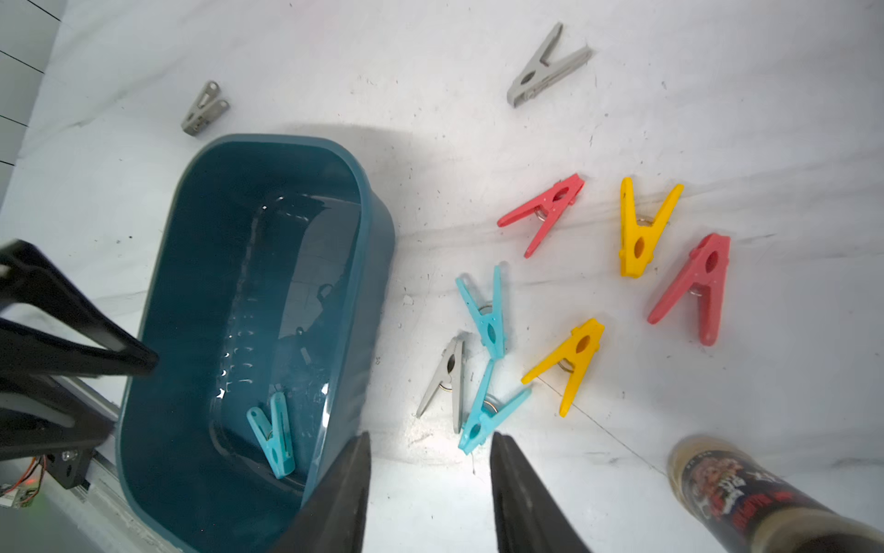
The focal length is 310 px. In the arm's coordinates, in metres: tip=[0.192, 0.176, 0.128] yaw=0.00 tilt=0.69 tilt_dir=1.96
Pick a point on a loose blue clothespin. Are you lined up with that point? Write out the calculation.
Loose blue clothespin: pixel (483, 421)
Spot straight below the gripper: (485, 391)
Gap right in the picture ≈ -0.002 m
Gap up in the picture ≈ -0.017 m
Picture right, in the arm's axes = (cos(yaw), sin(yaw)) = (cos(0.00), sin(0.00)) = (1.000, 0.000)
Picture up, in the arm's axes = (-sin(yaw), cos(yaw)) = (0.000, 1.000)
Move = gap right * picture right + gap up * picture up = -0.002 * (1.000, 0.000) + (-0.017) * (0.000, 1.000) = (-0.002, -0.017) m
New position = tip + move = (0.192, 0.176) + (-0.002, -0.017) = (0.190, 0.159) m
Length of the move = sqrt((-0.002)^2 + (-0.017)^2) = 0.017 m
Lined up (within 0.02 m)? 0.017 < 0.02, so yes
